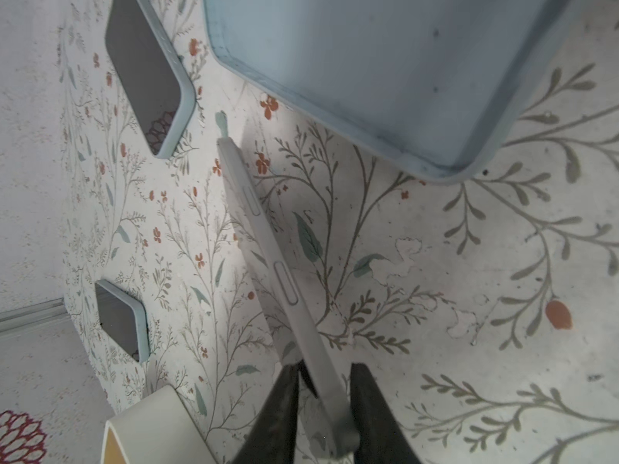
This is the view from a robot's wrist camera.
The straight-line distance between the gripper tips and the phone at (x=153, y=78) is 24.7 cm.
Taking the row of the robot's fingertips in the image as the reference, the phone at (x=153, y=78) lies above it.
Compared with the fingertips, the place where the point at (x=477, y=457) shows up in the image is lower.
